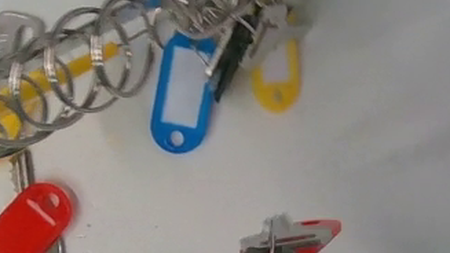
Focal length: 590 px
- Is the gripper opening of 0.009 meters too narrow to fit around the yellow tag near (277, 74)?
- yes
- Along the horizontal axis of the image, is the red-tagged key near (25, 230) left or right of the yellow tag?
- left
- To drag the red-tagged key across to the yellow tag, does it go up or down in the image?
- up
